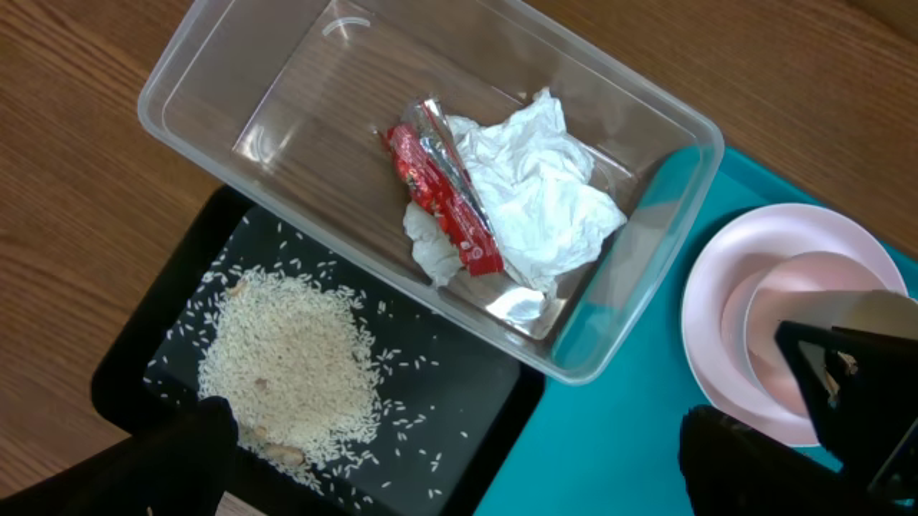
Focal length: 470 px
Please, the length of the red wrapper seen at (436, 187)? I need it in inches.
4.7

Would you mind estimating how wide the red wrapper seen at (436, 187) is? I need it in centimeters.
4.0

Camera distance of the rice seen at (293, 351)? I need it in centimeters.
35.3

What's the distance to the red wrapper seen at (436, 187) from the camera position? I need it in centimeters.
32.5

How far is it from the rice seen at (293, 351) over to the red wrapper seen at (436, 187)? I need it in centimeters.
16.6

